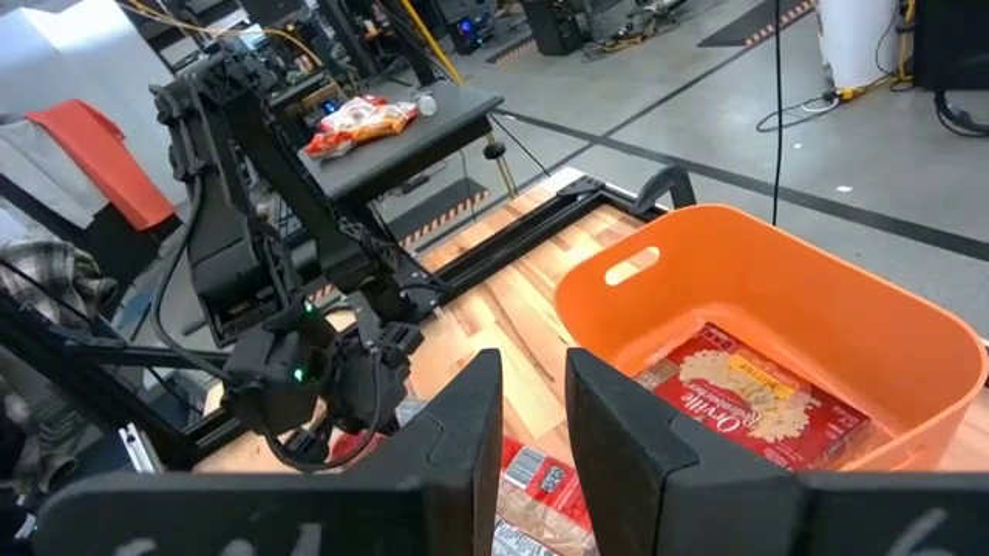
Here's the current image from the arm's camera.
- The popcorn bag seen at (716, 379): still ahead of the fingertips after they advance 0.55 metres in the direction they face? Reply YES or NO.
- NO
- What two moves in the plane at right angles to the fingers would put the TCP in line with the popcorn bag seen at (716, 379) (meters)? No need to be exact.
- right: 0.19 metres, then down: 0.18 metres
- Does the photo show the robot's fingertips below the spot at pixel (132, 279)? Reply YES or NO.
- YES
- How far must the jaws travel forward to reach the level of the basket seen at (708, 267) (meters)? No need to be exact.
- 0.37 metres
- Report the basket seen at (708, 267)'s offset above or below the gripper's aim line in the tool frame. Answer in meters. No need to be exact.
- down: 0.11 metres
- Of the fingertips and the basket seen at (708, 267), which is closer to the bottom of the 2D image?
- the fingertips
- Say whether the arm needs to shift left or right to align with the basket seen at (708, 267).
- right
